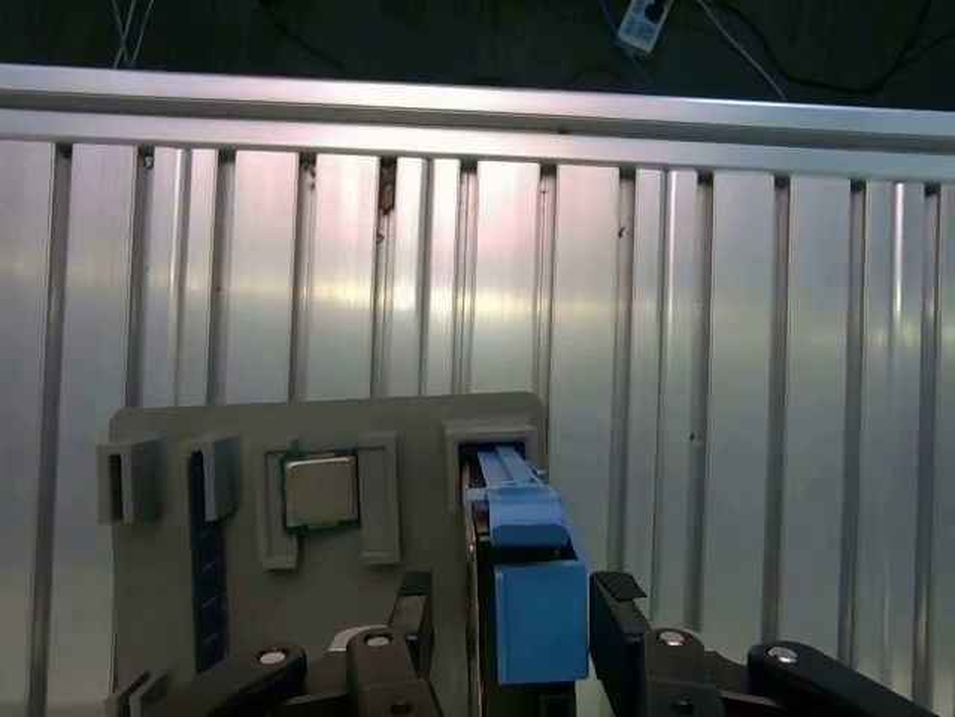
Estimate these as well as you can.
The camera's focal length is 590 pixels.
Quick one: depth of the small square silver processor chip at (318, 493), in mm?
approx. 271 millimeters
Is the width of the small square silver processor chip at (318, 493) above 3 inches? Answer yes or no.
no
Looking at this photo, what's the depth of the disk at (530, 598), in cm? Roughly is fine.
approx. 13 centimeters
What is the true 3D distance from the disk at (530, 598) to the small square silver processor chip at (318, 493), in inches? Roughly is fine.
approx. 6 inches
